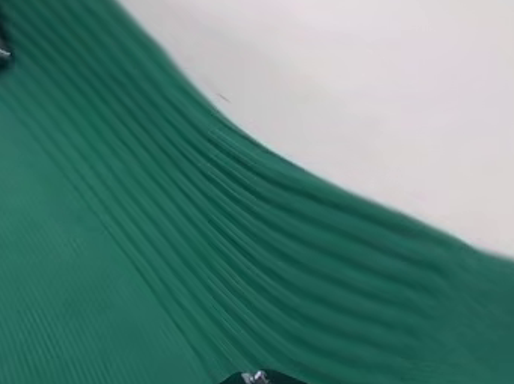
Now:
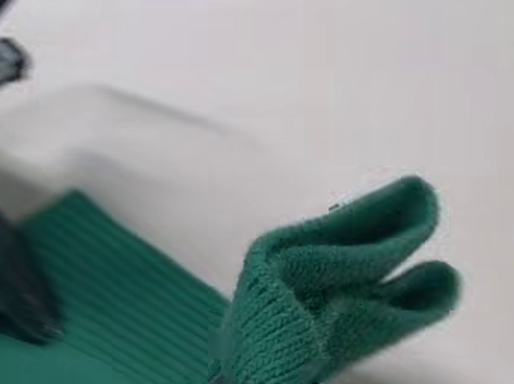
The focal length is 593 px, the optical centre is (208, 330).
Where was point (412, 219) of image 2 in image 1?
moved
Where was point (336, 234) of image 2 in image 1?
moved
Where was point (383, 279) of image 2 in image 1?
on the gripper
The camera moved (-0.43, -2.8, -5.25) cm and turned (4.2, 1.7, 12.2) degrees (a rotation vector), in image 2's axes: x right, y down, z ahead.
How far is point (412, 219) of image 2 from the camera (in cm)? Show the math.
In image 1: it moved, so can't triangulate
Estimated depth ≈ 9.4 cm
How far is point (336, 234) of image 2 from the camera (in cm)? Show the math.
In image 1: it moved, so can't triangulate
Estimated depth ≈ 9.3 cm
